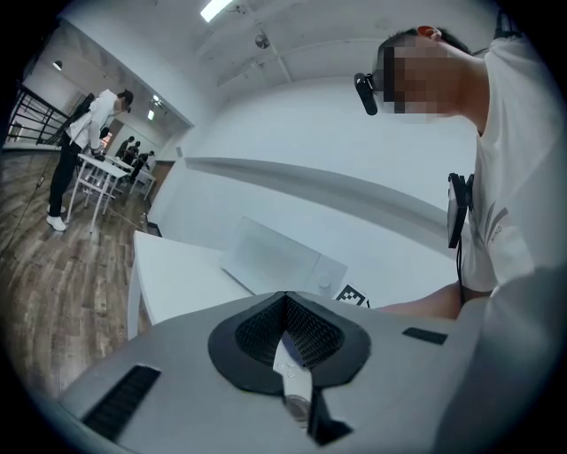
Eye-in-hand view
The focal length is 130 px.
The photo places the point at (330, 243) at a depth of 796 millimeters.
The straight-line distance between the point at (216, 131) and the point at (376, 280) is 2635 millimeters.
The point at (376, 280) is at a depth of 629 millimeters.
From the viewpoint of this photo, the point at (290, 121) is 1067 millimeters away.
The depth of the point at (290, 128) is 1034 millimeters.
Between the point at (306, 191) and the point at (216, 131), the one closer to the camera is the point at (306, 191).
